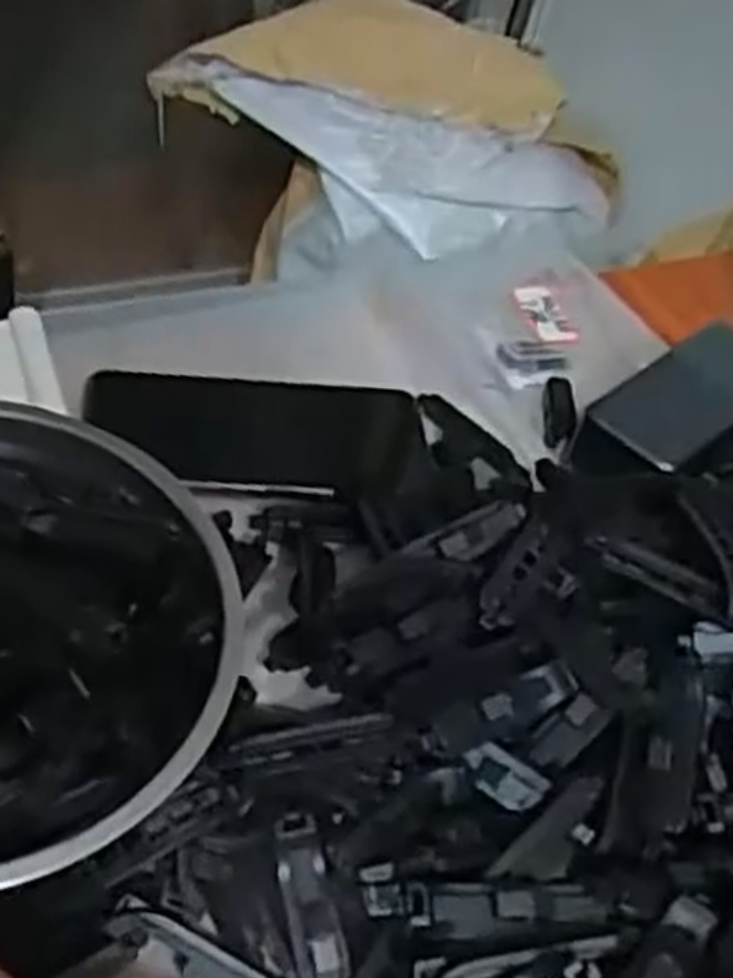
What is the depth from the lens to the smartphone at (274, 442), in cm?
60.6
